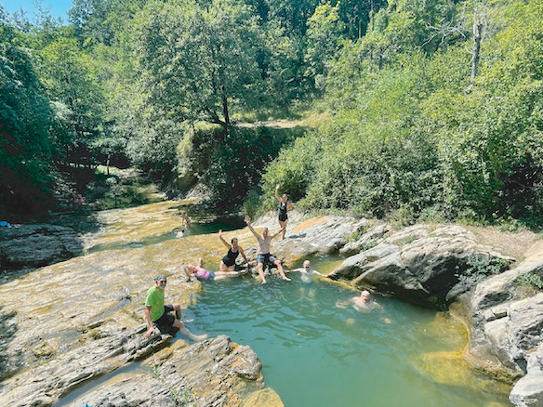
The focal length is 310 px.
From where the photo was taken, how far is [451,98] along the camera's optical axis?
13165 mm

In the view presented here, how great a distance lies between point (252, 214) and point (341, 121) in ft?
27.1

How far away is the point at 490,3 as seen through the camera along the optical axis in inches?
830

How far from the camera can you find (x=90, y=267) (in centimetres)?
1160

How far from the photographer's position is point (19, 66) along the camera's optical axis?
22.1 meters

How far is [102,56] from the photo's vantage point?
55.2 m

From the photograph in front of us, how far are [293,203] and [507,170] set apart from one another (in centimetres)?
962

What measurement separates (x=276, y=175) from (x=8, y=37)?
26.6 metres

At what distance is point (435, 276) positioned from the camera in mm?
9194

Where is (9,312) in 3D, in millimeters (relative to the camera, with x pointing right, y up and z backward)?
(-7436, -3098, -8311)

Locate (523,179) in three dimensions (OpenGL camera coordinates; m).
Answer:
(8.42, 0.79, -10.84)

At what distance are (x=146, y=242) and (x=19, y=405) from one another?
449 inches

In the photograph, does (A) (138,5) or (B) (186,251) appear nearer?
(B) (186,251)

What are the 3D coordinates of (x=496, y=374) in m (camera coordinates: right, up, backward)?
(4.63, -3.54, -6.62)

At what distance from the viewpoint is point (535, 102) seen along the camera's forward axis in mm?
10146

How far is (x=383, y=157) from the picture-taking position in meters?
13.8

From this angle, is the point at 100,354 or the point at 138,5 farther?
the point at 138,5

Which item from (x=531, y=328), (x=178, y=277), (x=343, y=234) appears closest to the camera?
(x=531, y=328)

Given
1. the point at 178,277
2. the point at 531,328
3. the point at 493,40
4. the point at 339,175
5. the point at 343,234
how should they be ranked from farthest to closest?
the point at 493,40
the point at 339,175
the point at 343,234
the point at 178,277
the point at 531,328

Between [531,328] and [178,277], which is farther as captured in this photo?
[178,277]

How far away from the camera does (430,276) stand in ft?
30.3

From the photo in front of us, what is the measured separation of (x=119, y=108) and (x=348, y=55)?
23696mm

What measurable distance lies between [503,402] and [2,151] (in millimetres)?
26551
